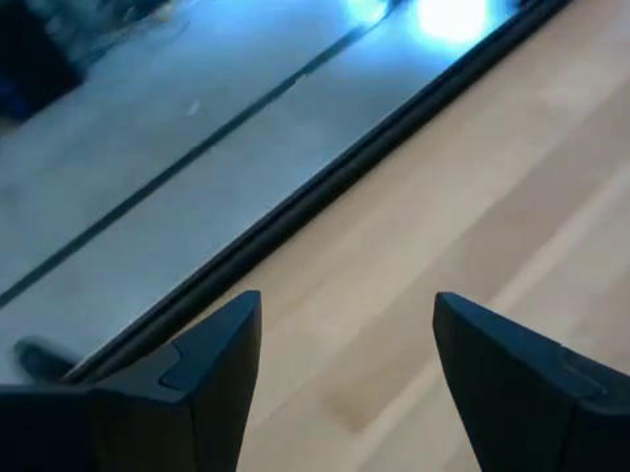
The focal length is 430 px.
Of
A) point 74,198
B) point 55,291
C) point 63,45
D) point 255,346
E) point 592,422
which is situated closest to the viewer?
point 592,422

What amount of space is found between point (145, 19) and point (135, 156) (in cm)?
131.4

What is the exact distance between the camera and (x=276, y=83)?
1974mm

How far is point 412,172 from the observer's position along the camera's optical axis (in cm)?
36.0

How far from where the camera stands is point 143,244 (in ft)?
5.09

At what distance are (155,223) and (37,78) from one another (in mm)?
1303

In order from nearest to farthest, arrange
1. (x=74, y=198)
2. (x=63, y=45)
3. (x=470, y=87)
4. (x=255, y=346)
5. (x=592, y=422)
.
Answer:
(x=592, y=422) < (x=255, y=346) < (x=470, y=87) < (x=74, y=198) < (x=63, y=45)

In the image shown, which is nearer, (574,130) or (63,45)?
(574,130)

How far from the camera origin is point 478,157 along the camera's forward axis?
1.162ft

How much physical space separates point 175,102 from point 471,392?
2.20 metres

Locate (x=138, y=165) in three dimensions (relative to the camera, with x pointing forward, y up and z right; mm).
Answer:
(1825, 306, -772)

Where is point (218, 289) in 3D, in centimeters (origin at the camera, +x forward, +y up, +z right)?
(32.6, -4.1, -7.5)

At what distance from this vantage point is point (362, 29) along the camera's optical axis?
6.799 ft

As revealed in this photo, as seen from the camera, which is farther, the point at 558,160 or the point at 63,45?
the point at 63,45

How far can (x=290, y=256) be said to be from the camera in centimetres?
33.7

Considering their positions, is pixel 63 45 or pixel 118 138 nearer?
pixel 118 138

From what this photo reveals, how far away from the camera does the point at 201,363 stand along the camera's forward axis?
0.216ft

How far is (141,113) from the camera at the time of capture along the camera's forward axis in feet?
6.73

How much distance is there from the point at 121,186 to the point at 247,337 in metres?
1.88

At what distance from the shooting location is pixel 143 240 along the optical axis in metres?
1.56

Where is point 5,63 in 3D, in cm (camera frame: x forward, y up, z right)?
(206.3, 86.7, -155.4)

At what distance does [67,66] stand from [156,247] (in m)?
1.44

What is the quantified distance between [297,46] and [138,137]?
89.4 centimetres
